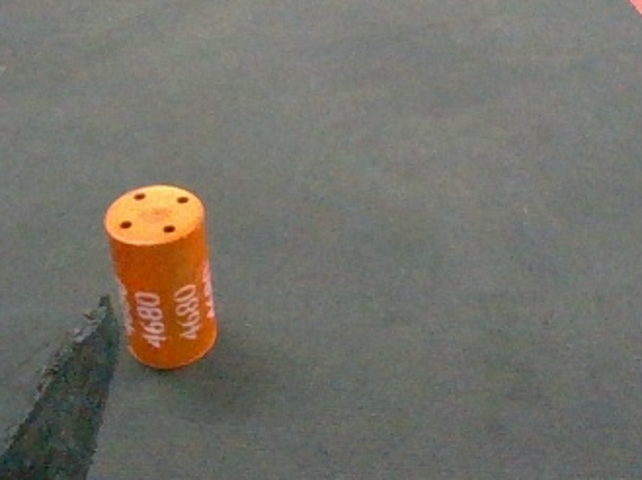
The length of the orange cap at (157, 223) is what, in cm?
Around 9.1 cm, longest side.
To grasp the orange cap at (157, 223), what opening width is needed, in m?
0.044 m or so.
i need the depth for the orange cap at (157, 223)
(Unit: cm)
The camera is 35.9 cm from the orange cap at (157, 223).
